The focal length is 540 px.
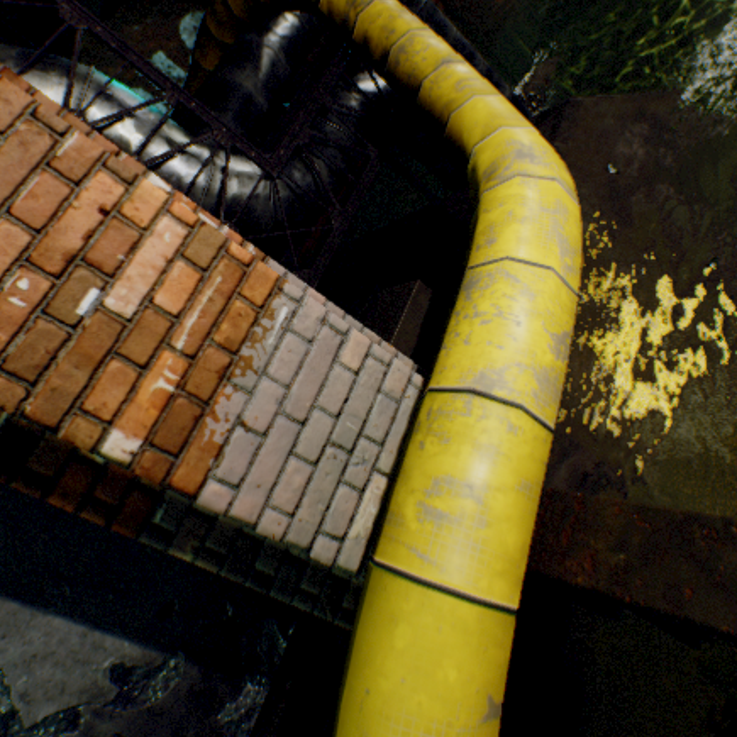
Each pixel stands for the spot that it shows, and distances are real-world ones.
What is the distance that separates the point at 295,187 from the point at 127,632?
2.77 meters

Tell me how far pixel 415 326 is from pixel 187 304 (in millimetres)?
1357

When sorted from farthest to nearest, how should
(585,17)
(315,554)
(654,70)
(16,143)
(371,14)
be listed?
(585,17), (654,70), (371,14), (315,554), (16,143)

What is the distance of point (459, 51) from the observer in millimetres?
6090

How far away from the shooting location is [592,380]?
2423mm

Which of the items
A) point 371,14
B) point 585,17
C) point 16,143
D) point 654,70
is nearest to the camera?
point 16,143

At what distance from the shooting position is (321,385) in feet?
5.41

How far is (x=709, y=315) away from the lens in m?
2.24

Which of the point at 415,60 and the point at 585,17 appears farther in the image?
the point at 585,17

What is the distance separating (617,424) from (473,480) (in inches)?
42.9

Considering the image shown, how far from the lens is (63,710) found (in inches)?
73.2

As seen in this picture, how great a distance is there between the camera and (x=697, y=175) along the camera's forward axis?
2617 millimetres

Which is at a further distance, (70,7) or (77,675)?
(70,7)

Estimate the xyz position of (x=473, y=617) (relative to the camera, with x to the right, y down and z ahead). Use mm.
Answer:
(249, 587, 1377)

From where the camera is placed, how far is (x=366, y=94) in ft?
13.2

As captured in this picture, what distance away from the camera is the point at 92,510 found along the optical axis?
1.55m

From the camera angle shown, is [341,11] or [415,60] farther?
[341,11]

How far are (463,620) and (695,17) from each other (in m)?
16.0

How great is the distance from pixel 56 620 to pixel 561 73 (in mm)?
17043

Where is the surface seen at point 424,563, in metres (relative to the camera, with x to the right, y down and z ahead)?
(0.14, 0.48, 1.42)

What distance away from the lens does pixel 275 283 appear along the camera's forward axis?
1.57 metres

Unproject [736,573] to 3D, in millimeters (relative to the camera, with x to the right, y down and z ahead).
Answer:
(781, 429, 1230)

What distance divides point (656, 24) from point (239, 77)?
13.7 metres
